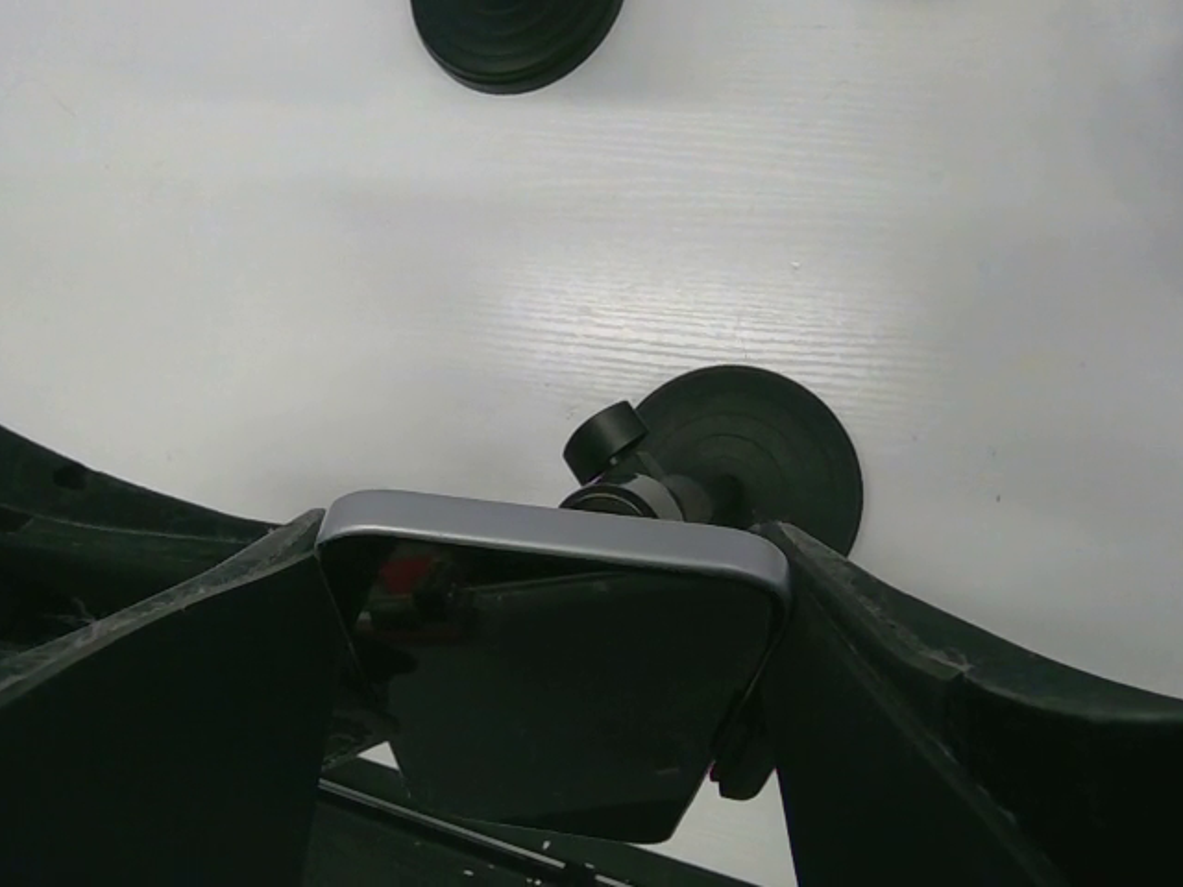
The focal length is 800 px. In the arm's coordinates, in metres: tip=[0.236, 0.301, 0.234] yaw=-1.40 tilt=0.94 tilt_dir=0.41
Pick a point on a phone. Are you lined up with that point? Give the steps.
Phone: at (570, 629)
Where the gripper would land if lowered straight down: (553, 537)
Error right in the image: about 0.012 m
Error up in the image: about -0.010 m
Image right, in the arm's axes = (cos(yaw), sin(yaw)) = (cos(-1.40), sin(-1.40)) = (0.170, -0.985)
Image up, in the arm's axes = (-sin(yaw), cos(yaw)) = (0.985, 0.170)
Move = error right * image right + error up * image up = 0.012 * (0.170, -0.985) + (-0.010) * (0.985, 0.170) = (-0.008, -0.014) m
Goal = tip + move = (0.236, 0.301) + (-0.008, -0.014) = (0.228, 0.287) m
Length of the move = sqrt((-0.008)^2 + (-0.014)^2) = 0.016 m
Lined up (within 0.02 m)? 0.016 < 0.02, so yes
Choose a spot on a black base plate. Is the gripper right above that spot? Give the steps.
Black base plate: at (738, 424)
Where the gripper would land if lowered straight down: (553, 537)
Error right in the image: about 0.012 m
Error up in the image: about 0.032 m
Image right, in the arm's axes = (cos(yaw), sin(yaw)) = (cos(-1.40), sin(-1.40)) = (0.170, -0.985)
Image up, in the arm's axes = (-sin(yaw), cos(yaw)) = (0.985, 0.170)
Move = error right * image right + error up * image up = 0.012 * (0.170, -0.985) + 0.032 * (0.985, 0.170) = (0.034, -0.006) m
Goal = tip + move = (0.236, 0.301) + (0.034, -0.006) = (0.270, 0.295) m
Length of the move = sqrt(0.034^2 + (-0.006)^2) = 0.035 m
Lined up (within 0.02 m)? 0.035 >= 0.02, so no
